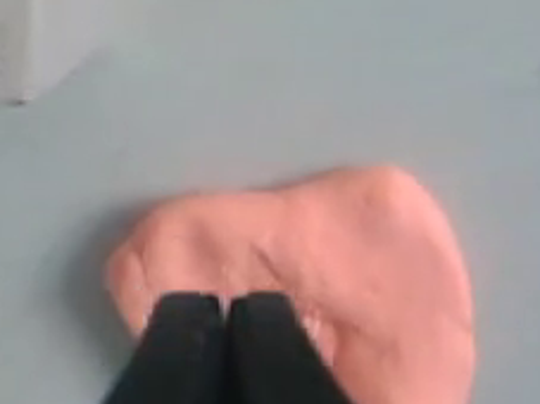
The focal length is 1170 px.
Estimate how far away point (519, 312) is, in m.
0.208
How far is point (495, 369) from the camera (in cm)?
21.0
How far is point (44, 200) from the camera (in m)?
0.215
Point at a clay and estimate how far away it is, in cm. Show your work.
Position in the image: (358, 243)
Opposite edges: (166, 204), (473, 346)
Apparent size = sqrt((473 - 166)**2 + (346 - 204)**2) = 338 px
Physical size ~ 5.8 cm
Distance from the camera = focal length * physical size / apparent size = 1170 * 5.8 / 338 = 20.1 cm
